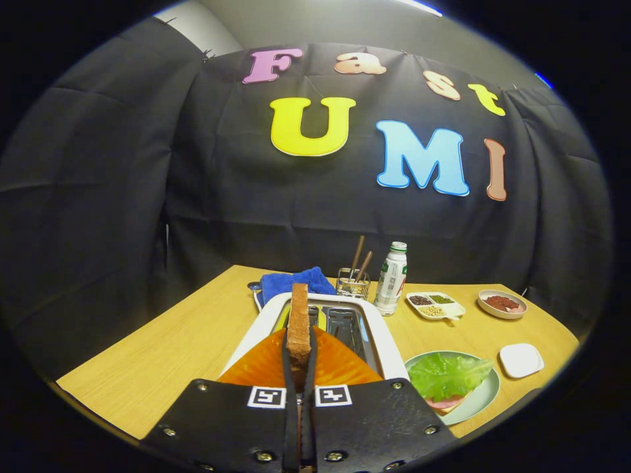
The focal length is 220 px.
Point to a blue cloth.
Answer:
(286, 282)

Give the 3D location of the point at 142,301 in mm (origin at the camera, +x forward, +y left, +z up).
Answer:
(686, 768, -328)

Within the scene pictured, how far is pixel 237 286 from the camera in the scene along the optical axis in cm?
58.3

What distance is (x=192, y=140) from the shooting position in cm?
71.3

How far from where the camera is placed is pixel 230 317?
40.6 cm

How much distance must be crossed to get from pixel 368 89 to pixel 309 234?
719 mm

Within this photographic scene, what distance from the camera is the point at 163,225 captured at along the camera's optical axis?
2.594ft

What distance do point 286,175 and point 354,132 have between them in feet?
0.99

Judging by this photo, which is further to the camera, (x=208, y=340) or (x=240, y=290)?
(x=240, y=290)

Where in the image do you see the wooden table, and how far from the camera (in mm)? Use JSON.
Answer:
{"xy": [176, 348], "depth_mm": 267}

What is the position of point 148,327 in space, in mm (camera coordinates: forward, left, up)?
(299, 336, -209)

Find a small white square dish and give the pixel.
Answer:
(520, 359)

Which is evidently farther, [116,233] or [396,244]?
[116,233]

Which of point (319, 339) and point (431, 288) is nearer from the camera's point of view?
point (319, 339)

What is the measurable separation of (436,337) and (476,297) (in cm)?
37.1

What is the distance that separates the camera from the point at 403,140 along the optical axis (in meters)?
0.66

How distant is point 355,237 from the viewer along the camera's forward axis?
2.362ft

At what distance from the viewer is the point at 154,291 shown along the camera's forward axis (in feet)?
2.52

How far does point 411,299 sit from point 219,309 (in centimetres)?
51.8

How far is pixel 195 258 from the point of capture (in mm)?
781

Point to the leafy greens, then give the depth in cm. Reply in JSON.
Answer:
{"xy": [446, 374], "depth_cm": 22.3}

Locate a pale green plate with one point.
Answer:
(482, 398)

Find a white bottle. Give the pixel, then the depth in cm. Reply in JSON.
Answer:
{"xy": [392, 278], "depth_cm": 46.4}
